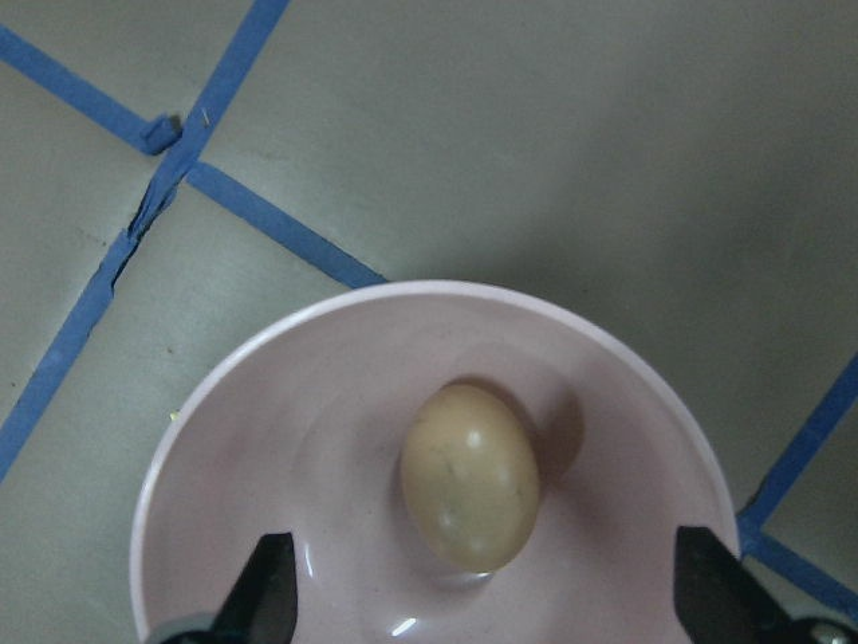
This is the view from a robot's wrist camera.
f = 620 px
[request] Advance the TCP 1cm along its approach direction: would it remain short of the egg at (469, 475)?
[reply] yes
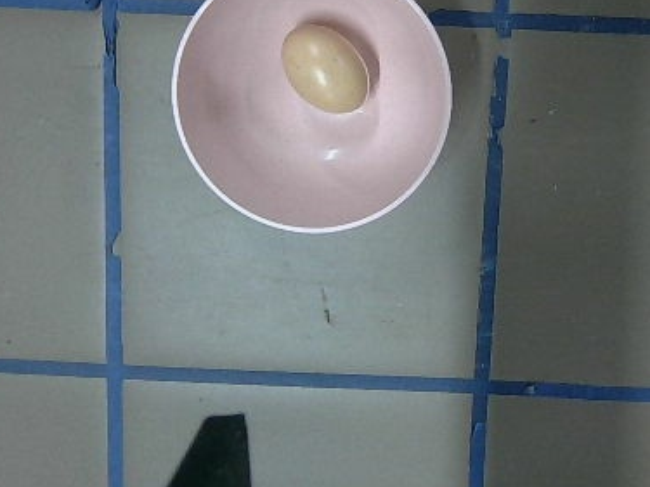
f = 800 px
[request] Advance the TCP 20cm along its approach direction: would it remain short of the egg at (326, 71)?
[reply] yes
